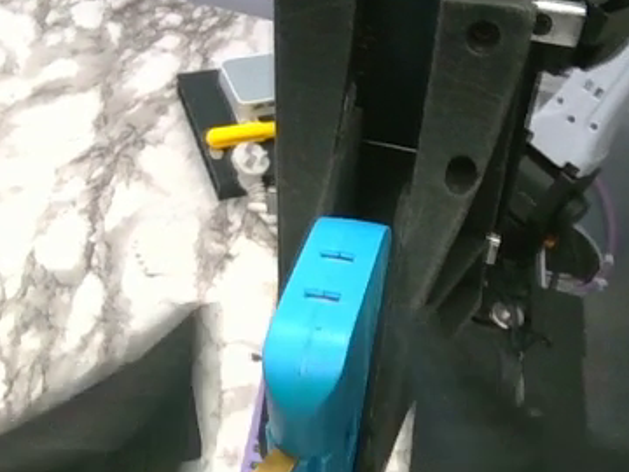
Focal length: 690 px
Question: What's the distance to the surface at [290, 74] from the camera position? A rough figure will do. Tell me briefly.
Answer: The surface at [290, 74] sits about 17 centimetres away.

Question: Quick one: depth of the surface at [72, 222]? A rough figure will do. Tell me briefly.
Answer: 63 centimetres from the camera.

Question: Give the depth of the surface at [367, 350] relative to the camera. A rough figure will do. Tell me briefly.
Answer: Its depth is about 16 centimetres.

